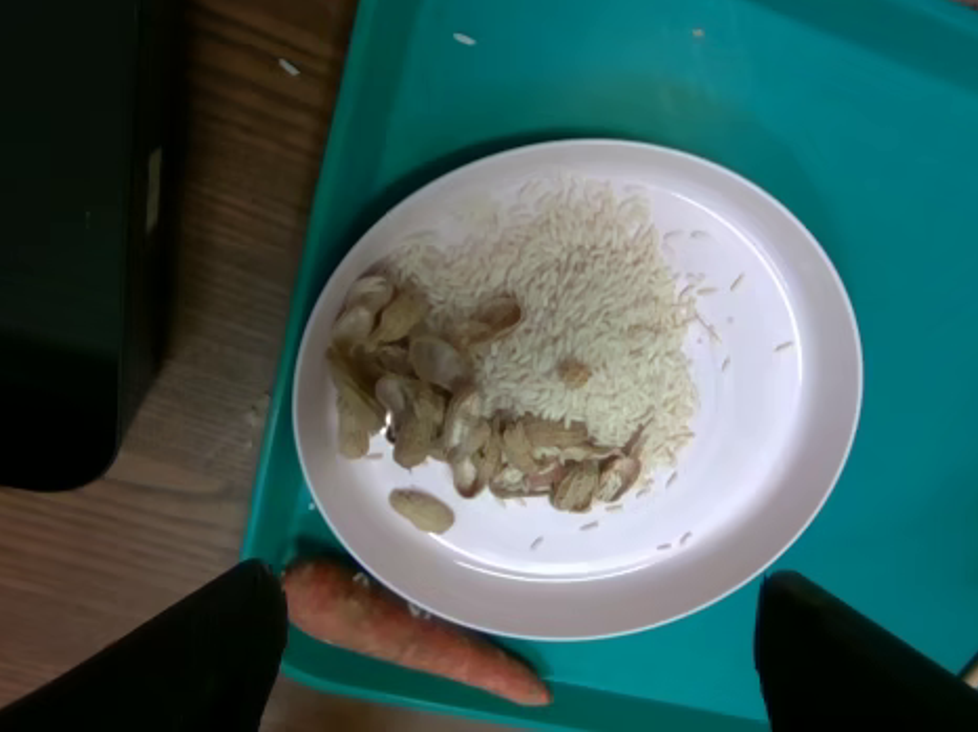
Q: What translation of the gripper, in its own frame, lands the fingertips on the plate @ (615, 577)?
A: 37 mm to the right, 126 mm down, 134 mm forward
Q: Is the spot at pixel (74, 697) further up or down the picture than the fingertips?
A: down
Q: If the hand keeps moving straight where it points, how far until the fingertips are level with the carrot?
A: ~119 mm
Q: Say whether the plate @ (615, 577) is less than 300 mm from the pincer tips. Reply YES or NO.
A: YES
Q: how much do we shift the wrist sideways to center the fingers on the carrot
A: 67 mm to the left
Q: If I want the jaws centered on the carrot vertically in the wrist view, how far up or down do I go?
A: 128 mm down
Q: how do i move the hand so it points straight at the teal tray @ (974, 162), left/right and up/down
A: 145 mm to the right, 33 mm up
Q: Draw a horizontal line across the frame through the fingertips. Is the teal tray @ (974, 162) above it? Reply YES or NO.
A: YES
